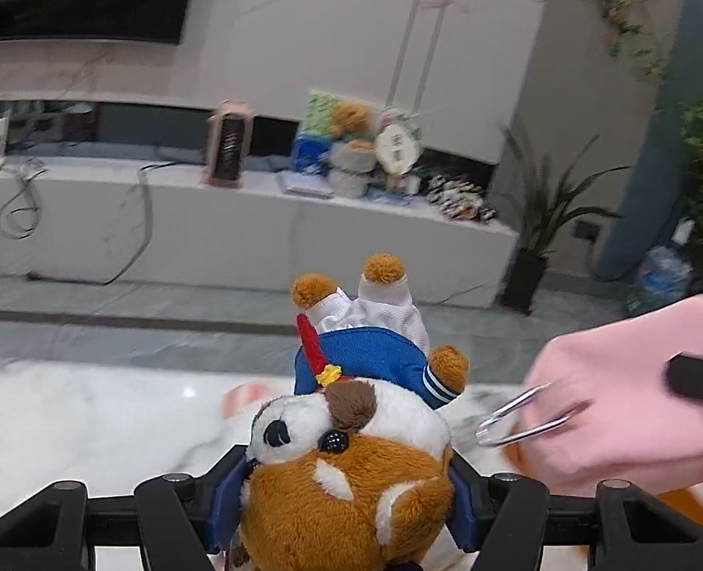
farther from camera: the marble table at (8,411) than the white TV bench at (207,225)? (yes/no) No.
At what distance from the camera does the spot at pixel (627,266) appear? (in meters) Number only. 2.28
Distance between the white TV bench at (207,225) and the spot at pixel (189,386) please
(in meters) Number only. 0.99
What's the distance to the spot at pixel (688,467) from the camera position? (in meters) Number only. 0.17
How far are the marble table at (8,411) and the spot at pixel (627,266) from each other? (in meters) Number only. 2.59
Which is nearer to the camera, would you say: the spot at pixel (524,158) or the spot at pixel (189,386)? spot at pixel (189,386)
